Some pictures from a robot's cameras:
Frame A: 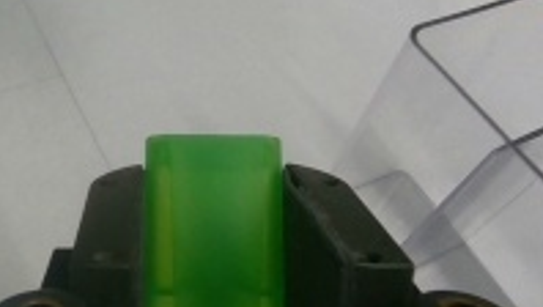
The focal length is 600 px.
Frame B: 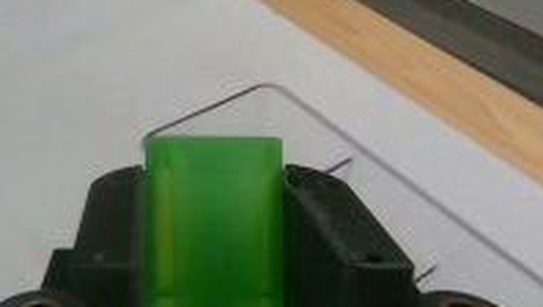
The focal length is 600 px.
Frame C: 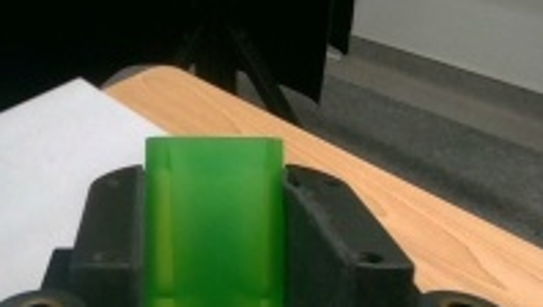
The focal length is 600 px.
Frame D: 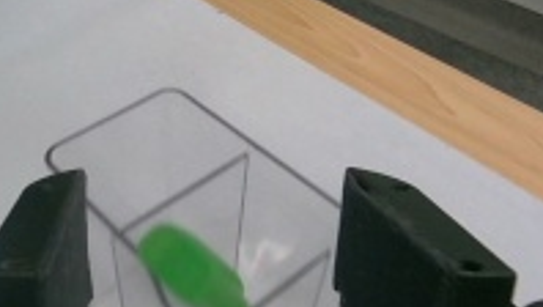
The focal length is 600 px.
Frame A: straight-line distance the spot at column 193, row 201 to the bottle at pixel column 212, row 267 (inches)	0.4
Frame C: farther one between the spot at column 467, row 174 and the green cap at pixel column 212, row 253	spot at column 467, row 174
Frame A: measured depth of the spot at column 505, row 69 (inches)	8.9
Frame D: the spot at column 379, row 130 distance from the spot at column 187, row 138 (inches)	7.0
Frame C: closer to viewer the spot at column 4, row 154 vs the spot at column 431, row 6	spot at column 4, row 154
